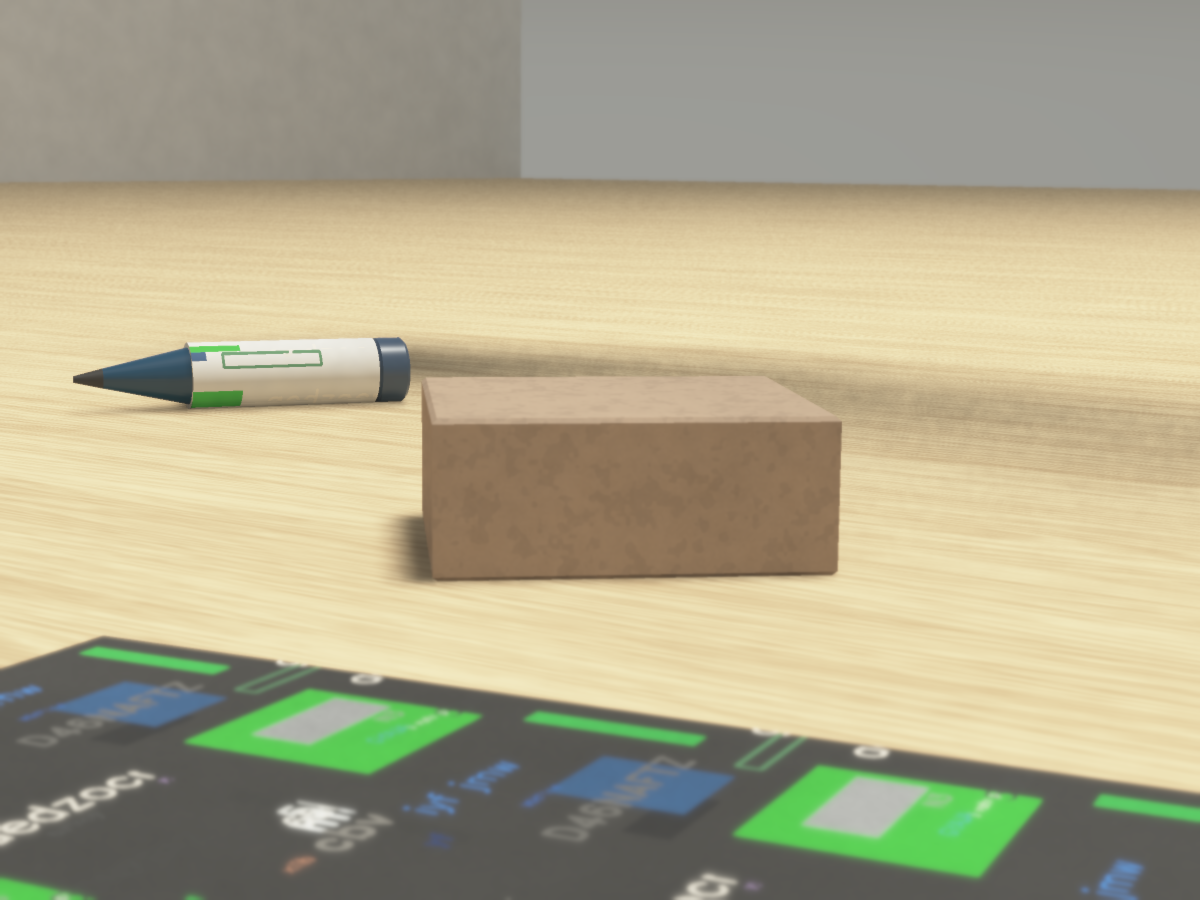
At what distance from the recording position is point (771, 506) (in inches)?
12.73

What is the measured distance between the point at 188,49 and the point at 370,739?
452.0 centimetres

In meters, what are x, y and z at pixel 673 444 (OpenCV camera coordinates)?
(0.012, -0.001, 0.320)

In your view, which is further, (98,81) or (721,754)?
(98,81)

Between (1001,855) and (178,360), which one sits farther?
(178,360)

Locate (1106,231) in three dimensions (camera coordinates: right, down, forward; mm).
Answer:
(485, -209, 1892)

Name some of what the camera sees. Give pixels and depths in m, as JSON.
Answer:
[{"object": "marker", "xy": [265, 373], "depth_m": 0.528}]

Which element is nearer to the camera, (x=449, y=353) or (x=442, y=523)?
(x=442, y=523)

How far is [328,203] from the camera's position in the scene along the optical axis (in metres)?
2.660

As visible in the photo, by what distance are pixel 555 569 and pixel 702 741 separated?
123 mm

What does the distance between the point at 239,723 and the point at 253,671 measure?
2.1 cm

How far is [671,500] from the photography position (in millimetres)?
321

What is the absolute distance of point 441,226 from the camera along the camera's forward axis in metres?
1.865

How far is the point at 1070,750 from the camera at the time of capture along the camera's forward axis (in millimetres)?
232

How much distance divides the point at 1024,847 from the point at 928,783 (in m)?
0.018

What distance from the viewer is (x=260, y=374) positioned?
1.729 feet

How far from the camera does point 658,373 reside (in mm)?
627

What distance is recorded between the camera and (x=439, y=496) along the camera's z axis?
31.7 centimetres
